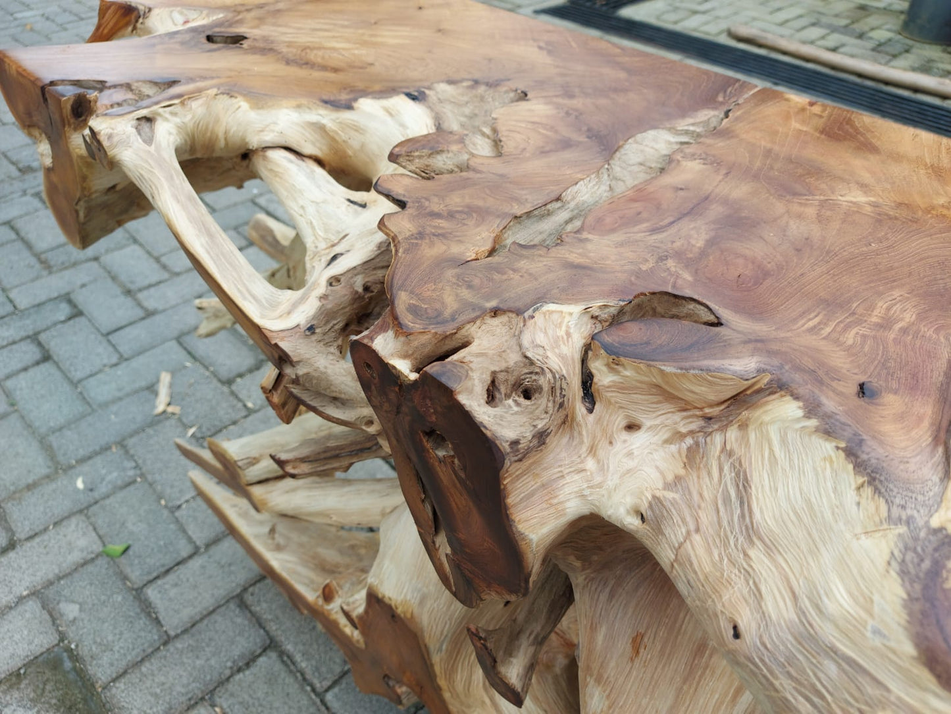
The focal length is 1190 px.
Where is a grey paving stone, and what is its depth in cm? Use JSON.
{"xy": [102, 619], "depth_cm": 192.1}
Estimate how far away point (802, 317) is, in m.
1.280
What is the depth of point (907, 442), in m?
1.178
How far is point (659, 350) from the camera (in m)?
1.217
